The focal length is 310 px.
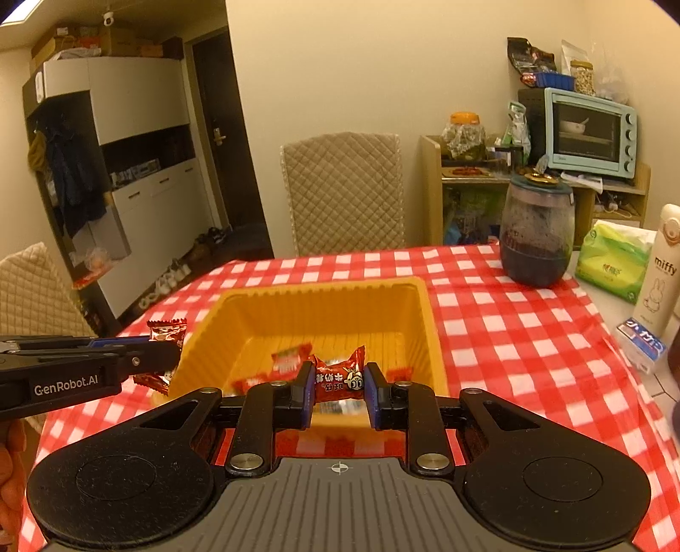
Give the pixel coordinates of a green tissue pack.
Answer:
[612,259]

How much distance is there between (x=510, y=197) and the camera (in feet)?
1.390

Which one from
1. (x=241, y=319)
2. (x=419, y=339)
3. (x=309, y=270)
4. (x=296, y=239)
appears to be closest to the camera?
(x=419, y=339)

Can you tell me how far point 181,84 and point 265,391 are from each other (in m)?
3.398

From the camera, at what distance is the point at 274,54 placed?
1056mm

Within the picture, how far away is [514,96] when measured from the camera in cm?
99.8

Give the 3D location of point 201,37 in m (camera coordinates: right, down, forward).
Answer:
(-1.333, -2.485, 2.099)

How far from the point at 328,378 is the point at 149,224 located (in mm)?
2608

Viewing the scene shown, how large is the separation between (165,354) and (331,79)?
131.2 cm

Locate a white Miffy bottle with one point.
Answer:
(659, 272)

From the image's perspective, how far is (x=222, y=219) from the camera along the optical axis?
10.312 feet

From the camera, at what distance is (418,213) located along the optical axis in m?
1.333

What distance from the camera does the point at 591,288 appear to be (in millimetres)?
415

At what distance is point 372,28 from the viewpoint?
958mm

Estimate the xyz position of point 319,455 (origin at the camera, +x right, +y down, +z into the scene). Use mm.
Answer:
(-18, 151, 269)

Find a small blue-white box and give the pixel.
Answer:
(642, 344)

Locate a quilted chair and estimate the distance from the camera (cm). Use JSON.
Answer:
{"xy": [344, 191], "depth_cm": 112.0}

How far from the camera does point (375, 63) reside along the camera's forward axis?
1039 mm

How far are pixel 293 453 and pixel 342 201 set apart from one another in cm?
99.5

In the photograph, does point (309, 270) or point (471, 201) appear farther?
point (471, 201)

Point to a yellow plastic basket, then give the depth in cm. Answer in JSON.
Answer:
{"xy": [429, 314], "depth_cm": 32.8}

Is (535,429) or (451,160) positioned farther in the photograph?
(451,160)

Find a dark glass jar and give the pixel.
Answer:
(536,229)
